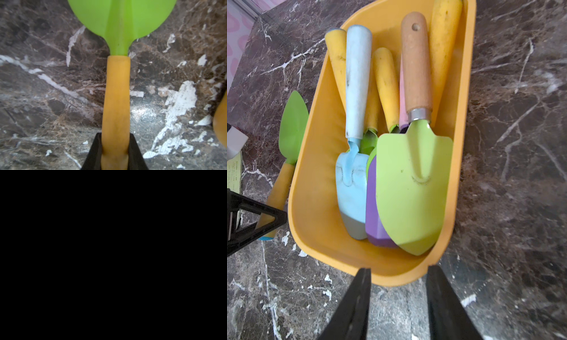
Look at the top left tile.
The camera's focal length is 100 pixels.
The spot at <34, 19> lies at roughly 0.07 metres from the camera.
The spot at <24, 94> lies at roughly 0.09 metres from the camera.
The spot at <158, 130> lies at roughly 0.11 metres from the camera.
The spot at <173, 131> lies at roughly 0.11 metres from the camera.
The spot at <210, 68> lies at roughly 0.09 metres from the camera.
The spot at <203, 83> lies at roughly 0.09 metres from the camera.
